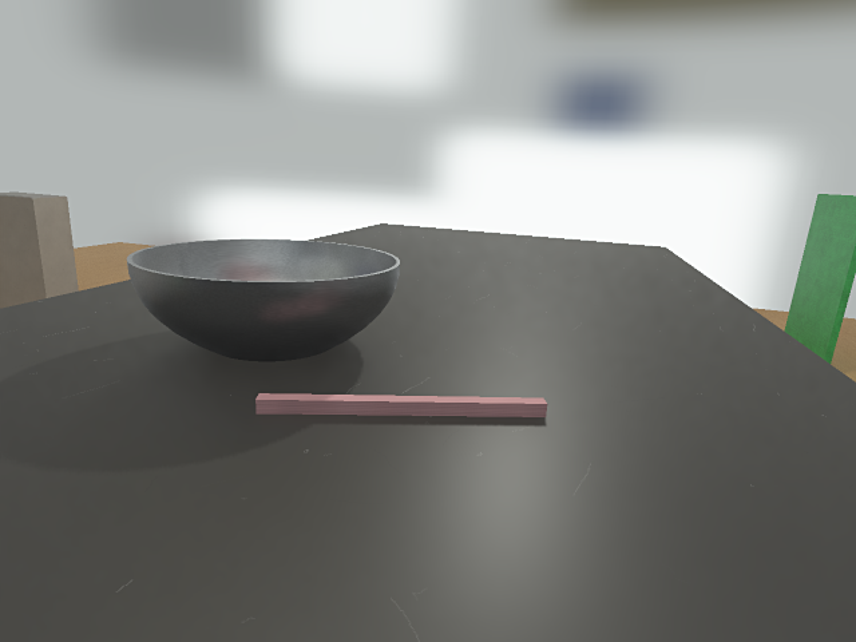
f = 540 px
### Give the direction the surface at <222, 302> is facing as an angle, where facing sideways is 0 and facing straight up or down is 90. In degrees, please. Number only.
11

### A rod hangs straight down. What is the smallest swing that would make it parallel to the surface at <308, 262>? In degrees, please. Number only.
18

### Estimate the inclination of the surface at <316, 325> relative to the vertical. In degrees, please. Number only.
31

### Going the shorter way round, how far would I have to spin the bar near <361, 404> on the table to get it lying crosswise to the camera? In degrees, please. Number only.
5

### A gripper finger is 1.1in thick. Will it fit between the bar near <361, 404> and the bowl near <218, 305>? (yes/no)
yes

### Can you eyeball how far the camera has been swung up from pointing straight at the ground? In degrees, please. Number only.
74

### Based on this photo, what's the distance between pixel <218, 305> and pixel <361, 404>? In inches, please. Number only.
3.9

